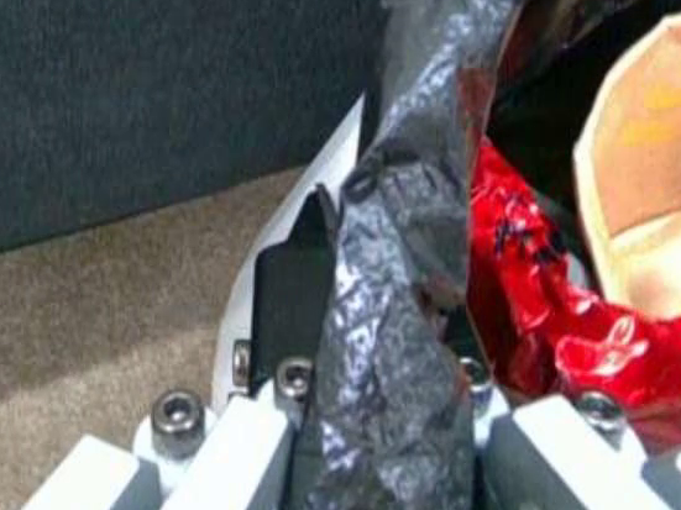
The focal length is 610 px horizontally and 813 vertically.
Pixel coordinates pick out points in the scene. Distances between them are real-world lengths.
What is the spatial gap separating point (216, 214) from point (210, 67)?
11.22 inches

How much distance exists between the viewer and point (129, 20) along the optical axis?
170 millimetres

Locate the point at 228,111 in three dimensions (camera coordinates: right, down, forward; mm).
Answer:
(-43, -41, 223)

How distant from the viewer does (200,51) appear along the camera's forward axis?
0.193 m

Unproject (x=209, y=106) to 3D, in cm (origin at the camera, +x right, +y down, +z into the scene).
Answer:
(-4.8, -4.1, 21.5)

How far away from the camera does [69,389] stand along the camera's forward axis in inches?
15.46

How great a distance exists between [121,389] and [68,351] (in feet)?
0.135

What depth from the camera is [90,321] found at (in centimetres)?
41.3

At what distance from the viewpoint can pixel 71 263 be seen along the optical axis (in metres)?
0.420

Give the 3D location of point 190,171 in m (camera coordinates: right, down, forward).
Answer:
(-0.061, -0.026, 0.241)

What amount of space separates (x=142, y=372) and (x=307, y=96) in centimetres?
24.2

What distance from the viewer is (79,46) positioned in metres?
0.167

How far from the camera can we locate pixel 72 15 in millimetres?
159

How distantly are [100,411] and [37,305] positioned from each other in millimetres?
71

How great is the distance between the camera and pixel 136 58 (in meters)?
0.181

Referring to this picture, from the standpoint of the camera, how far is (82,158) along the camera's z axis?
202 mm
